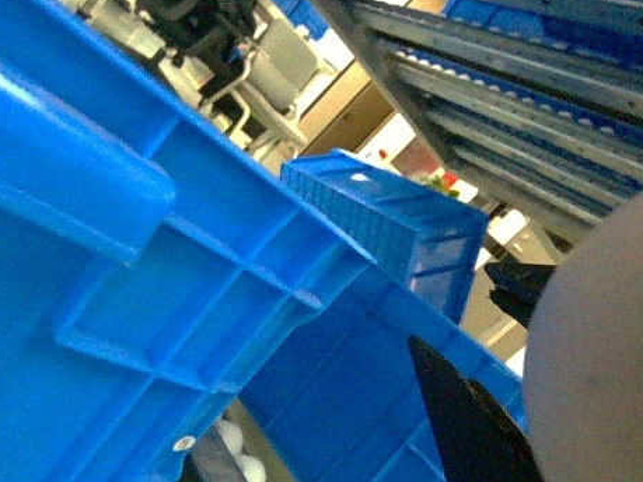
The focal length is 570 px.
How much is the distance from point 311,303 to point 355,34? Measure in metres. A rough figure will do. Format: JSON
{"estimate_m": 0.75}

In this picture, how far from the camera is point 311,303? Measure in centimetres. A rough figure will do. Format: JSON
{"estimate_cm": 24}

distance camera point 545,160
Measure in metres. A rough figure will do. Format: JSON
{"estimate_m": 0.87}

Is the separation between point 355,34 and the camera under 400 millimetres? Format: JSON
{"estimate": false}

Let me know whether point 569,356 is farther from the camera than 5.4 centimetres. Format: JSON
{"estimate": true}

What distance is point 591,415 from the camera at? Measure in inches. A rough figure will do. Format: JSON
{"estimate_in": 3}

